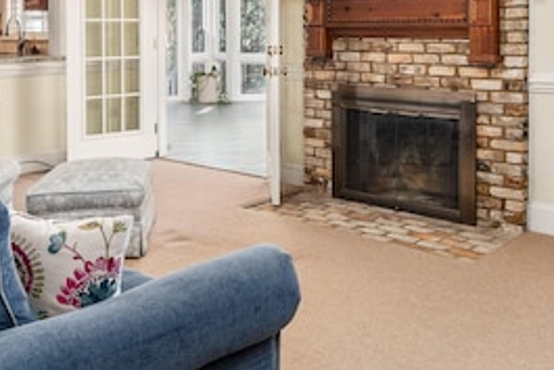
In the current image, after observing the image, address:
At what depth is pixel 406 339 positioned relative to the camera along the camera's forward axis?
2.99 m

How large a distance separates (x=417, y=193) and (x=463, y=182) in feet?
1.37

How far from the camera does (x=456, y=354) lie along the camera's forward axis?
2846mm

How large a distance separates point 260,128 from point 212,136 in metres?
0.85

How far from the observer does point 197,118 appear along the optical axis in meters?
10.5

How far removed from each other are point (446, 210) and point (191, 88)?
8.40m

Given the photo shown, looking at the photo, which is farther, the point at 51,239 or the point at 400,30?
the point at 400,30

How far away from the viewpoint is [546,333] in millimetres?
2987

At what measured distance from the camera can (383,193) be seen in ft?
16.7

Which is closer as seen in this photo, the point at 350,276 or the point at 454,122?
the point at 350,276

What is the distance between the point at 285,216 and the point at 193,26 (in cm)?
813

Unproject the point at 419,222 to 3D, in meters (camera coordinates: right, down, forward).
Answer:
(0.89, 0.23, 4.68)

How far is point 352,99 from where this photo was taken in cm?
517

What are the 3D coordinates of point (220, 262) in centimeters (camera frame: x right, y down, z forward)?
(-12, 17, 176)

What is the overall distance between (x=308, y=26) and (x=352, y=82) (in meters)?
0.54

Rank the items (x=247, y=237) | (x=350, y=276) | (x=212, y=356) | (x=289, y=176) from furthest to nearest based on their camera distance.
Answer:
(x=289, y=176) > (x=247, y=237) > (x=350, y=276) > (x=212, y=356)

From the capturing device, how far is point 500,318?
3.15 m

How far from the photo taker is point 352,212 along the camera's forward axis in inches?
196

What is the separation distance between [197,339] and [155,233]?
9.96 feet

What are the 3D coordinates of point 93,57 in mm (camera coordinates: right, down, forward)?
(-1567, -1112, 6641)

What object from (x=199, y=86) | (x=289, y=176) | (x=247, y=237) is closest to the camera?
(x=247, y=237)

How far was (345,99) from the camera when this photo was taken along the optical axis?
5.21 m

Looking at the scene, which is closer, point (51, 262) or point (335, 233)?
point (51, 262)
